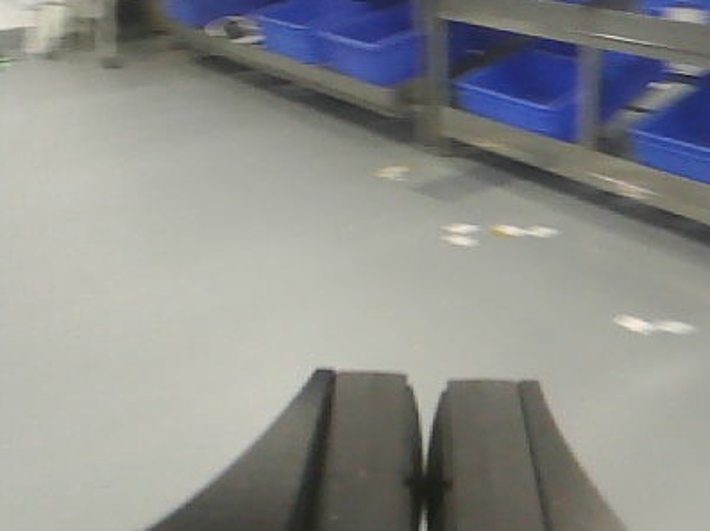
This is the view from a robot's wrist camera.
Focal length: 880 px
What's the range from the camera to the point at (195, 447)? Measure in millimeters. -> 1629 mm from the camera.
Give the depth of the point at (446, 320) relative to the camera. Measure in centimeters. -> Looks like 196.8 cm.
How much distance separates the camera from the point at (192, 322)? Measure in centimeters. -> It's about 202.8 cm away.
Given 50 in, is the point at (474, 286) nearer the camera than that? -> No.
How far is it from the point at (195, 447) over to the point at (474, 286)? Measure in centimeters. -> My estimate is 78.7 cm.
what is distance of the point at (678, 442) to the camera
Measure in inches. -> I'd estimate 60.8 in.
